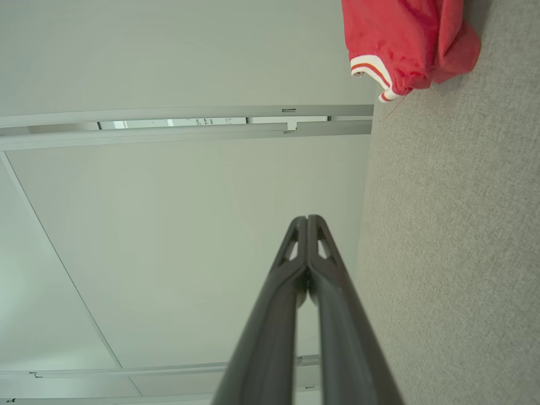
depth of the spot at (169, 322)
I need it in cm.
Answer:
approx. 107.9 centimeters
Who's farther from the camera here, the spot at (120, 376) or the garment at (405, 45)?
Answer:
the spot at (120, 376)
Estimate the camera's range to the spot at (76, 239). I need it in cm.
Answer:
approx. 89.4 centimeters
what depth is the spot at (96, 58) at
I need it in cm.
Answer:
approx. 65.2 centimeters
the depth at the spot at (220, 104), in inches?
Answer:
approx. 27.5 inches
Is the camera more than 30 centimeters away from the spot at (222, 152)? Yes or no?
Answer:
yes
